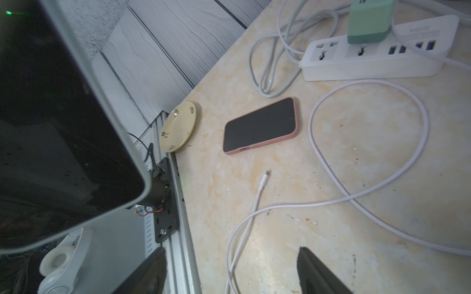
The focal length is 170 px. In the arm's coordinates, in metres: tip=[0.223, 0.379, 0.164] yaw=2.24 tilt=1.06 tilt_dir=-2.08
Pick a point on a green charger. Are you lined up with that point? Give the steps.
Green charger: at (370, 16)
Going straight down, the gripper lands at: (301, 247)
Error right in the picture ≈ 0.131 m
Error up in the picture ≈ 0.222 m
Picture right, in the arm's axes = (cos(yaw), sin(yaw)) = (cos(2.24), sin(2.24)) = (-0.620, 0.784)
Picture up, in the arm's axes = (-sin(yaw), cos(yaw)) = (-0.784, -0.620)
Move = error right × picture right + error up × picture up = 0.131 × (-0.620, 0.784) + 0.222 × (-0.784, -0.620) = (-0.255, -0.035) m
Goal = tip + move = (0.223, 0.379) + (-0.255, -0.035) = (-0.032, 0.344) m
Length of the move = √((-0.255)² + (-0.035)²) = 0.257 m
Lined up (within 0.02 m)? 0.257 ≥ 0.02, so no
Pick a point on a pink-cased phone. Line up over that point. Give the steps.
Pink-cased phone: at (293, 134)
Going straight down, the gripper lands at: (301, 247)
Error right in the picture ≈ 0.015 m (measured parallel to the ground, though from here the point appears left of the landing spot)
Error up in the picture ≈ 0.148 m
Picture right, in the arm's axes = (cos(yaw), sin(yaw)) = (cos(2.24), sin(2.24)) = (-0.620, 0.784)
Picture up, in the arm's axes = (-sin(yaw), cos(yaw)) = (-0.784, -0.620)
Move = error right × picture right + error up × picture up = 0.015 × (-0.620, 0.784) + 0.148 × (-0.784, -0.620) = (-0.125, -0.080) m
Goal = tip + move = (0.223, 0.379) + (-0.125, -0.080) = (0.098, 0.299) m
Length of the move = √((-0.125)² + (-0.080)²) = 0.148 m
Lined up already (within 0.02 m)? 0.148 ≥ 0.02, so no
